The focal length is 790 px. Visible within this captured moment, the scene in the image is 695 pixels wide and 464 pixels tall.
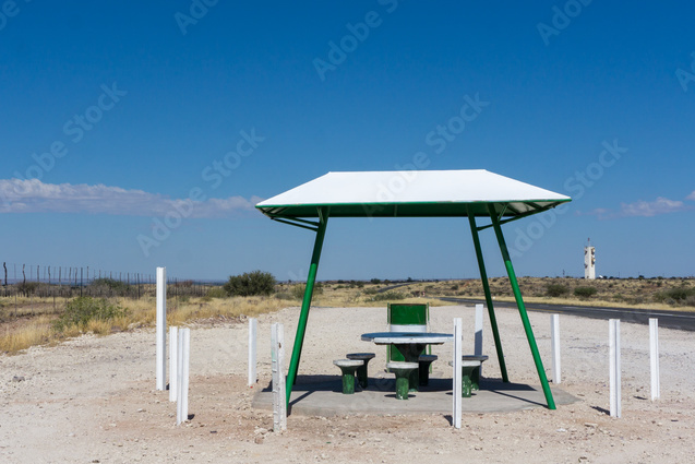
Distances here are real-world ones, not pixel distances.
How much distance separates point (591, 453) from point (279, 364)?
3.56 meters

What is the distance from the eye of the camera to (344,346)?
2175 cm

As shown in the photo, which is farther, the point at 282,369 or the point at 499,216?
the point at 499,216

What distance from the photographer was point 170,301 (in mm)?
42831

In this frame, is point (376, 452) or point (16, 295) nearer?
point (376, 452)

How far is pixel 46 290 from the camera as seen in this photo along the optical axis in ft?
194

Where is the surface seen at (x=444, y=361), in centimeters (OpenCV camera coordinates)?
(214, 288, 1782)

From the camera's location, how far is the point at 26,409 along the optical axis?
11.4 meters

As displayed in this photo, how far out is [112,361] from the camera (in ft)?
59.1

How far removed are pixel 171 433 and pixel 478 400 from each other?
4.35 m

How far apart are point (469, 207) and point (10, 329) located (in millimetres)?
20550

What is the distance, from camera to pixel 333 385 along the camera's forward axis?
12.8m

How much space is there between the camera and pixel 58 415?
1102 centimetres

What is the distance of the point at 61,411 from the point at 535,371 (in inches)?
359

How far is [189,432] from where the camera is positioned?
9.75 metres

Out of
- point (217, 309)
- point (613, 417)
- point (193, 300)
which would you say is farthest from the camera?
point (193, 300)

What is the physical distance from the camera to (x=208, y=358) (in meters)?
18.7

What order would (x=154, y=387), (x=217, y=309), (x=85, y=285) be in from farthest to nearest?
(x=85, y=285)
(x=217, y=309)
(x=154, y=387)

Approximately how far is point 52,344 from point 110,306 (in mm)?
7220

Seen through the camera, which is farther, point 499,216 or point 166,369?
point 166,369

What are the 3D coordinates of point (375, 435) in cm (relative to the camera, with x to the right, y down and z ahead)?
(33, 241, 952)

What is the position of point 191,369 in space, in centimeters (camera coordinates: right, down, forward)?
(-326, 287, 1639)

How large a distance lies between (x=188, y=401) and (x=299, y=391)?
1.75 metres
